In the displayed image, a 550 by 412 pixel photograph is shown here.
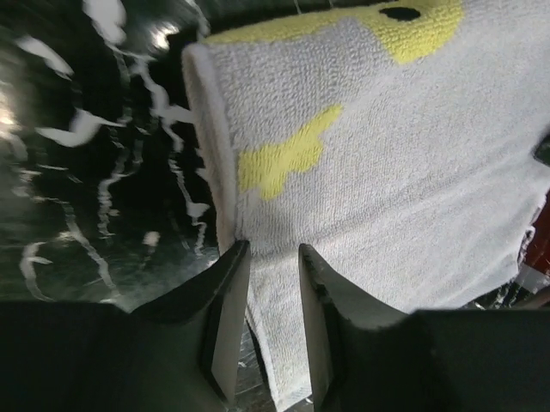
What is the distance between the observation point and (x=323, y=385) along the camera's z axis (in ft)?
0.215

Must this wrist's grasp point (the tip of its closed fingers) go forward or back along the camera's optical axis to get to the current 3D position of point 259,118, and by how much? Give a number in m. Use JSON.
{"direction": "back", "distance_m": 0.038}

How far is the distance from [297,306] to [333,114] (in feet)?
0.342

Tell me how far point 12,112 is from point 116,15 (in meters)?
0.040

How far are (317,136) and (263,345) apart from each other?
4.56 inches

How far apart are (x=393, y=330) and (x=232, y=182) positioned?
0.306 feet

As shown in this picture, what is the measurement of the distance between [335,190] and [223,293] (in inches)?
3.35

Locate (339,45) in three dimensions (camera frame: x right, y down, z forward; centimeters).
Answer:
(2.1, -5.5, 11.2)

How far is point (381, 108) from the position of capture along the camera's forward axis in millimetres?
142

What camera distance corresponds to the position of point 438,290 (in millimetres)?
256

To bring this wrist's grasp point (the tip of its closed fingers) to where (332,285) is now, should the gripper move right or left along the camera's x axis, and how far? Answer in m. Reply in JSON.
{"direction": "right", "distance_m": 0.018}

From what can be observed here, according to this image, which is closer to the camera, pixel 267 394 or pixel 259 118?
pixel 259 118

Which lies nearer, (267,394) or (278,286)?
(278,286)

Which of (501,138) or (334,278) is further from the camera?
(501,138)

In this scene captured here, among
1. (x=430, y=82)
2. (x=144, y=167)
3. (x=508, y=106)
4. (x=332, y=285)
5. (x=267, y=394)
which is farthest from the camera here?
(x=267, y=394)

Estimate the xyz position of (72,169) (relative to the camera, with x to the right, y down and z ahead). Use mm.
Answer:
(-65, -13, 106)

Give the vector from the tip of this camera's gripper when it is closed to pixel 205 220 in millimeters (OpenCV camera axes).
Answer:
(-27, -15, -11)

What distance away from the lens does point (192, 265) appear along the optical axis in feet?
0.482

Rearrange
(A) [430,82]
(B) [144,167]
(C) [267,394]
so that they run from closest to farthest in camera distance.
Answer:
(B) [144,167] → (A) [430,82] → (C) [267,394]

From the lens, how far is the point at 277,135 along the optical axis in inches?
4.65

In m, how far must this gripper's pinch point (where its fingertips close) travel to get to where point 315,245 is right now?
0.027

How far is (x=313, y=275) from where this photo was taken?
0.334 feet

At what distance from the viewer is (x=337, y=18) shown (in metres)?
0.114

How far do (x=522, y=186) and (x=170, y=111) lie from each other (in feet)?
0.821

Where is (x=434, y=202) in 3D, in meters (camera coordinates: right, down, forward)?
(0.094, -0.004, 0.199)

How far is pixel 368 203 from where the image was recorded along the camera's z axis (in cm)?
17.1

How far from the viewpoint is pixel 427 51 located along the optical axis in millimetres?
133
